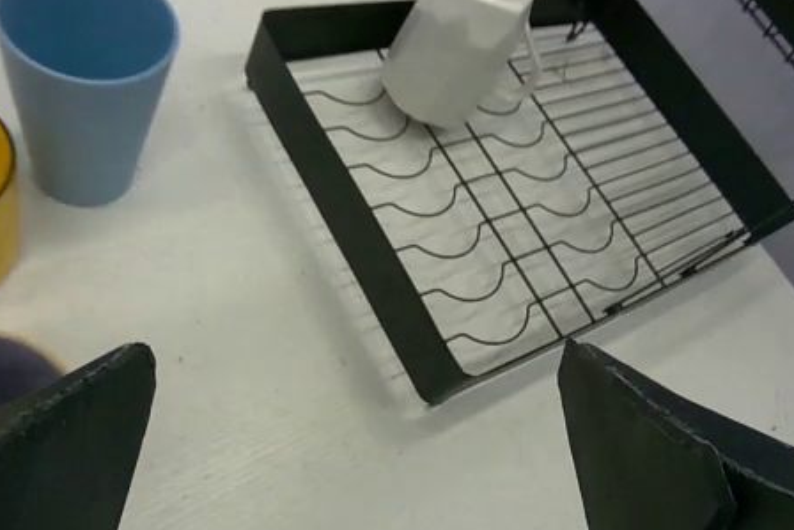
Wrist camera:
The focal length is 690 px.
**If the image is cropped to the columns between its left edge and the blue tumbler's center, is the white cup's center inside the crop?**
No

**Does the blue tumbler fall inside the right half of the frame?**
No

